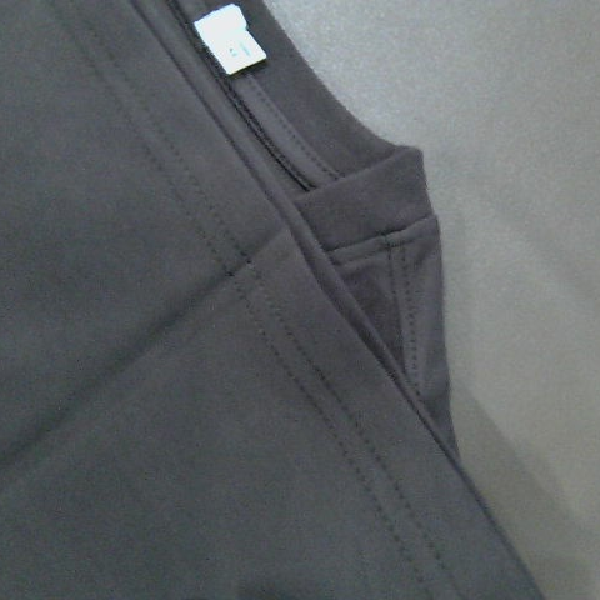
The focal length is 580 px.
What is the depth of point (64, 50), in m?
0.161
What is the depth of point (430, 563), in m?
0.146
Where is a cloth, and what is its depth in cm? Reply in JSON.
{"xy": [191, 384], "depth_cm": 15.2}
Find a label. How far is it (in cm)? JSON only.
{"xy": [223, 30], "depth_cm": 15.9}
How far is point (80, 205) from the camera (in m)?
0.157
